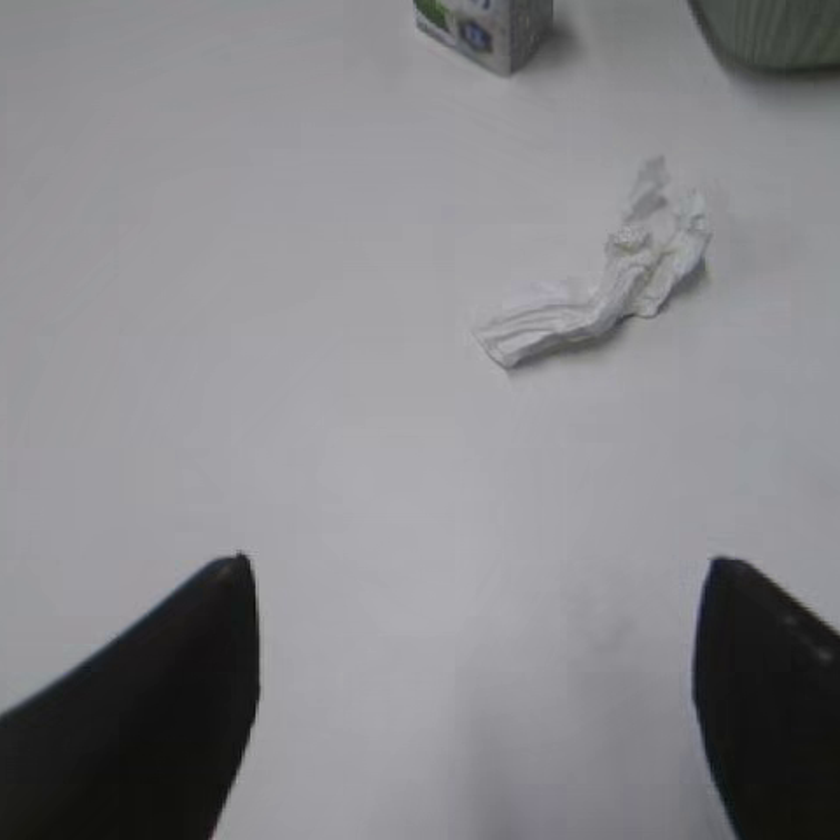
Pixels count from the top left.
To center the gripper on the paper near (655,249), go left or right? right
From the wrist cam's point of view, where is the milk carton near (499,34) relative to the gripper's aim, horizontally and vertically? 1.6cm right, then 8.6cm up
how far away is the paper near (655,249) from the camera in this shot ~36.7cm
